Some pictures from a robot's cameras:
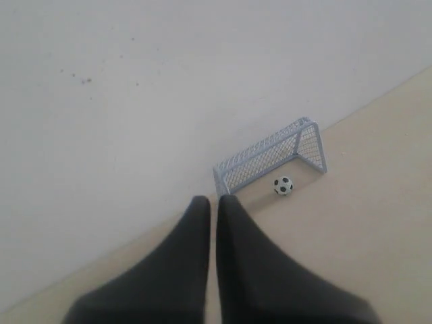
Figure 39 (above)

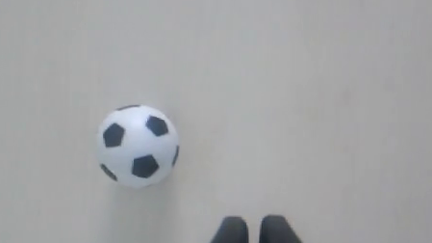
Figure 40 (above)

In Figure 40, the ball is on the left.
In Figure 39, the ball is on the right.
